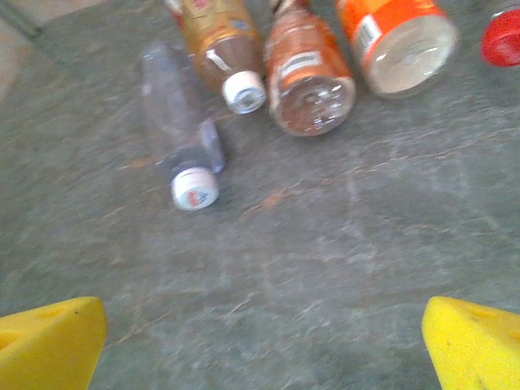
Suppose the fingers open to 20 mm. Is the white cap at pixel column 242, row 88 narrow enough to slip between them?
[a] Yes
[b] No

[b] No

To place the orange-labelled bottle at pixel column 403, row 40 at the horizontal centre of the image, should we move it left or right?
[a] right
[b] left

[b] left

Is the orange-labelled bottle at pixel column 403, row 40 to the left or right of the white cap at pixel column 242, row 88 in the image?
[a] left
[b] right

[b] right

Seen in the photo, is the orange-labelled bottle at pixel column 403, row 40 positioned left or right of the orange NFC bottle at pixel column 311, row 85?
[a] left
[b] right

[b] right

